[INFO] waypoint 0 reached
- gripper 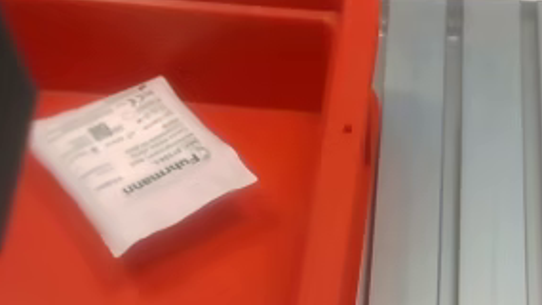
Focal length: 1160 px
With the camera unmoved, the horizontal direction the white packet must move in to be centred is right.
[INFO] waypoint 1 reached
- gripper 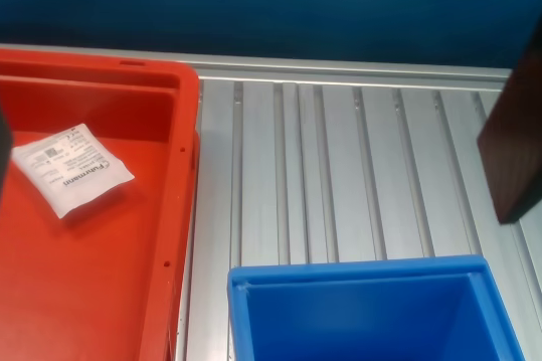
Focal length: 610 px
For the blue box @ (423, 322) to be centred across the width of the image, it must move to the left.
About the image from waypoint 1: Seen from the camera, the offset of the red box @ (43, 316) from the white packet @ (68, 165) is 5 mm to the left, 118 mm down and 51 mm back.
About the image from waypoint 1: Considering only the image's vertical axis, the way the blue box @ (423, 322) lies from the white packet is down.
